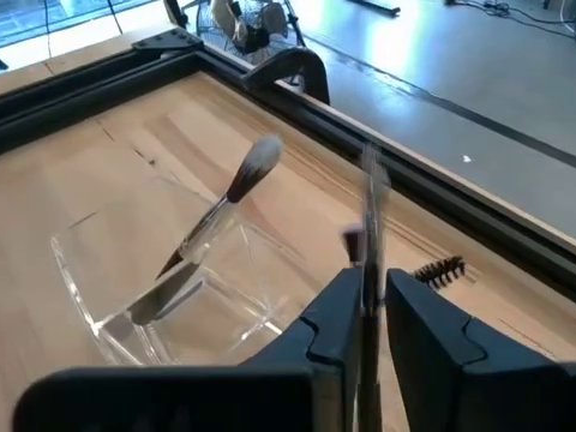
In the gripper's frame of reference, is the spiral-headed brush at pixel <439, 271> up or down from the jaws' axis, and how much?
You'd move 5.7 centimeters down.
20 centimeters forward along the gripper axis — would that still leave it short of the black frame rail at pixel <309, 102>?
yes
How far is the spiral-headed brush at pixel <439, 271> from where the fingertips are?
Something like 13.6 centimeters.
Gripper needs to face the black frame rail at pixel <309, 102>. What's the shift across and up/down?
You'd go 3.9 centimeters left and 2.9 centimeters up.
